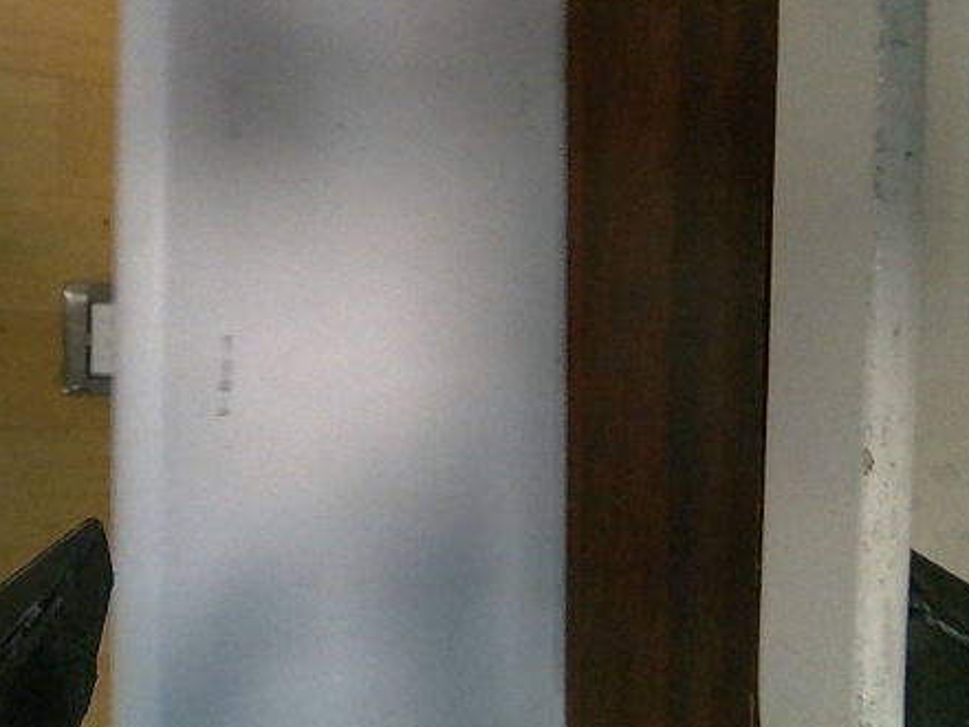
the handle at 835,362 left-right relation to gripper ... right
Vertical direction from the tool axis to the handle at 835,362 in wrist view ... up
